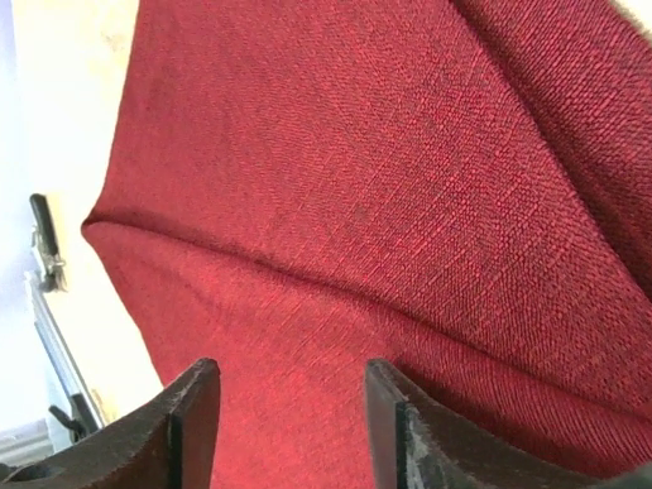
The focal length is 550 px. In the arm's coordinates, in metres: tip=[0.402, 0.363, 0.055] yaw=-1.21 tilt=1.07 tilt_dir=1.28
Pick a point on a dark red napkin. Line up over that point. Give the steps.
Dark red napkin: at (426, 183)
Going straight down, the gripper lands at: (367, 346)
Error right in the picture ≈ 0.013 m
Error up in the picture ≈ 0.049 m
Picture right, in the arm's axes = (cos(yaw), sin(yaw)) = (cos(-1.21), sin(-1.21)) = (0.353, -0.936)
Picture up, in the arm's axes = (-sin(yaw), cos(yaw)) = (0.936, 0.353)
Move = error right × picture right + error up × picture up = 0.013 × (0.353, -0.936) + 0.049 × (0.936, 0.353) = (0.050, 0.005) m
Goal = tip + move = (0.402, 0.363) + (0.050, 0.005) = (0.452, 0.368) m
Length of the move = √(0.050² + 0.005²) = 0.050 m
Lined up to begin with (within 0.02 m)? 0.050 ≥ 0.02, so no
